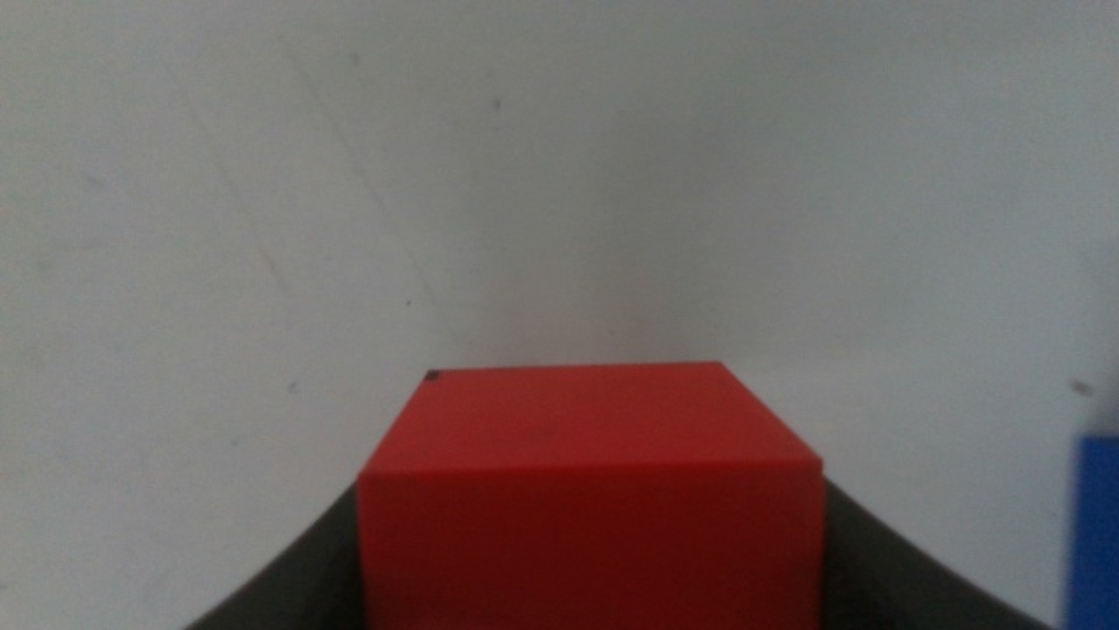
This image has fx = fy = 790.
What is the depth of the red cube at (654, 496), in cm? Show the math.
Physical size ≈ 5.7 cm
Endpoints: (359, 496), (824, 496)
Apparent size = 824 - 359 = 465 px
Depth = focal length × physical size / apparent size = 790 × 5.7 / 465 = 9.7 cm
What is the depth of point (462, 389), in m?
0.14
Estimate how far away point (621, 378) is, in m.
0.15
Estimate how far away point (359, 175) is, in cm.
17.1
